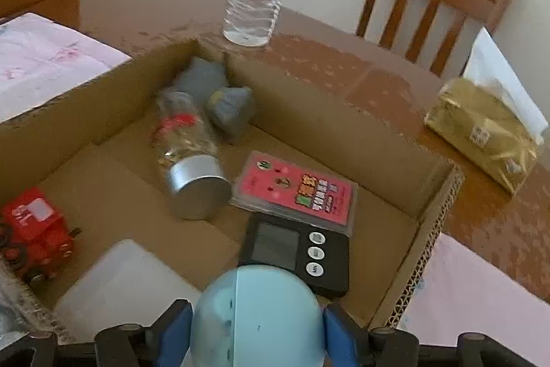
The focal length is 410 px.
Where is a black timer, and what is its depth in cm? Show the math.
Pixel: (313, 252)
Endpoints: (244, 239), (348, 269)
Apparent span = √((348 − 244)² + (269 − 239)²) = 108 px
Real span ≈ 6.8 cm
Depth = focal length × real span ÷ apparent span = 410 × 6.8 ÷ 108 = 25.8 cm
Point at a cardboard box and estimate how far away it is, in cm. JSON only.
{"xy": [82, 146], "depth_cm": 28.9}
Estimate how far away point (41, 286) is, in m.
0.217
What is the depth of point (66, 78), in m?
0.374
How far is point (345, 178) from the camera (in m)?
0.325
